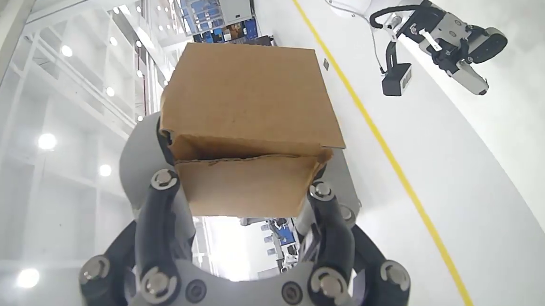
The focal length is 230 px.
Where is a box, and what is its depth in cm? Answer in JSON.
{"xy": [248, 116], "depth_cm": 10.5}
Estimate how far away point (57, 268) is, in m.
4.274
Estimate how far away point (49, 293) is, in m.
4.006
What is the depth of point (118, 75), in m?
7.676
